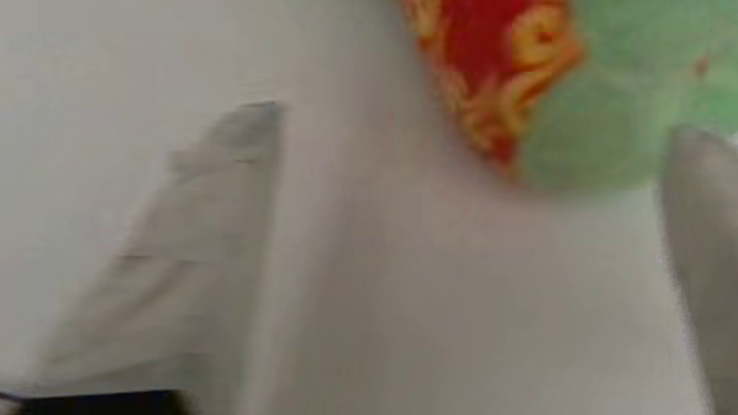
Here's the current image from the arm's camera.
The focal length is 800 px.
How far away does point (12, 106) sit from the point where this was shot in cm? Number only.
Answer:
26.4
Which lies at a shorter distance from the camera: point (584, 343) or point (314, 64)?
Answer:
point (584, 343)
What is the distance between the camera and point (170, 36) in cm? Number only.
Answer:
27.5
